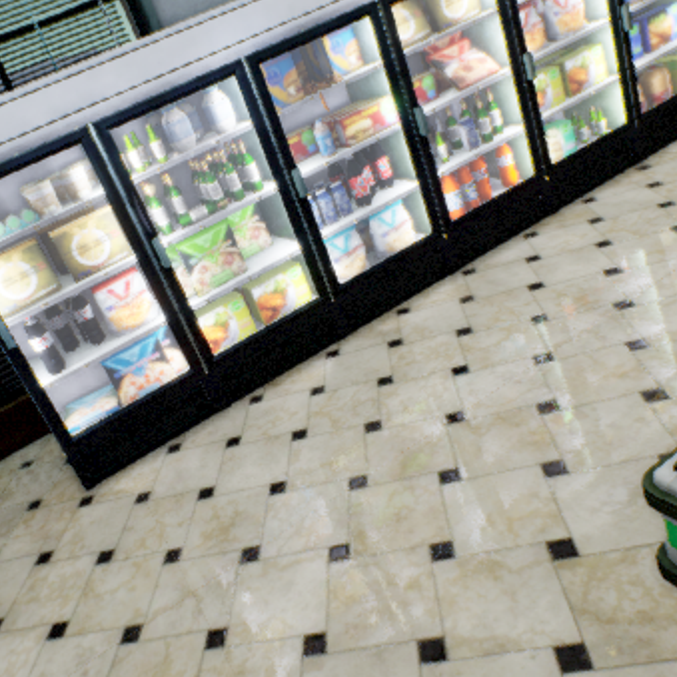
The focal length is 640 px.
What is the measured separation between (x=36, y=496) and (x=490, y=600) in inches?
118

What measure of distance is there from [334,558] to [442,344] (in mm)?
1716

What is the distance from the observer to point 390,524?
9.57ft

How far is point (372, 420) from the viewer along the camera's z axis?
12.0 feet

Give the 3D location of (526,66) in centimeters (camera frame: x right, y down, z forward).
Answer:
(133, -200, 486)

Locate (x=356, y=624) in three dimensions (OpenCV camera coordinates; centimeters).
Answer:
(5, 108, 251)

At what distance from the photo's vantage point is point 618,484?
276cm

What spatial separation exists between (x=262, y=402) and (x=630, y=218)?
2911mm

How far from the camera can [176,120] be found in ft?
12.4

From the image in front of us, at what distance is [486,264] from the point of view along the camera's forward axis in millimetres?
4947

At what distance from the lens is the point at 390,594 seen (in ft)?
8.50

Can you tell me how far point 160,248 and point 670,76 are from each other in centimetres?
487

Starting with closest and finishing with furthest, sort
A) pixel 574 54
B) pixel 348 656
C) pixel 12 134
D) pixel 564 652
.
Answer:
pixel 564 652 → pixel 348 656 → pixel 12 134 → pixel 574 54

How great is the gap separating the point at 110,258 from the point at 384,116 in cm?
212

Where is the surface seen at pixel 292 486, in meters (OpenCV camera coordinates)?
(-0.26, 0.76, 3.34)

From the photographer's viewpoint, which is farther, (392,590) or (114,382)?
(114,382)

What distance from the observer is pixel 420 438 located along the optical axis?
3382 mm

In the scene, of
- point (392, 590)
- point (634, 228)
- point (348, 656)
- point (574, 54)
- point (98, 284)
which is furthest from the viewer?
point (574, 54)

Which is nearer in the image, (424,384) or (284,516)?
(284,516)

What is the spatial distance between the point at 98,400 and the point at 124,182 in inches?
60.3

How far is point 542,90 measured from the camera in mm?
5178

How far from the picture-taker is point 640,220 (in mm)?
4771
